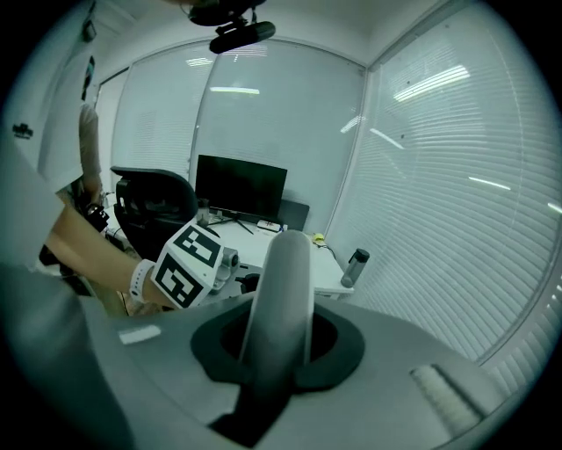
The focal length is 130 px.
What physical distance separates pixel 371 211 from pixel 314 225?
0.499 meters

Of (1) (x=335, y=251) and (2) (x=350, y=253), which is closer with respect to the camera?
(2) (x=350, y=253)

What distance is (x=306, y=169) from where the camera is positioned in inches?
37.51

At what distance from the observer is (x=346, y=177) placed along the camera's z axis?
38.02 inches

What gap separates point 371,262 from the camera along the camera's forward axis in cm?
59.7

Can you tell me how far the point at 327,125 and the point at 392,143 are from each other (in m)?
0.498

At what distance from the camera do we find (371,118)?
2.334ft

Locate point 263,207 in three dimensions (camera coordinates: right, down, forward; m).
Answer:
(-0.107, -0.089, 0.877)

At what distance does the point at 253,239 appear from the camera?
805 millimetres

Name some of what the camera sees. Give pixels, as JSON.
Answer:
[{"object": "handle", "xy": [283, 290]}]

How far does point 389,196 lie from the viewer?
553 mm

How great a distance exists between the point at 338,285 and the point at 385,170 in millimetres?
660

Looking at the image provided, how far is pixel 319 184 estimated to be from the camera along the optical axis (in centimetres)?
99.3

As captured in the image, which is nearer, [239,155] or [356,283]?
[356,283]

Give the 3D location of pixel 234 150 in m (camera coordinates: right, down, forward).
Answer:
(-0.329, -0.516, 0.882)

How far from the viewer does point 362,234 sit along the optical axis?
71.8 centimetres

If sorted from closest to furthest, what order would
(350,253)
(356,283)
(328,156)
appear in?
1. (356,283)
2. (350,253)
3. (328,156)

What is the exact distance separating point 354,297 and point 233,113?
56.78 inches
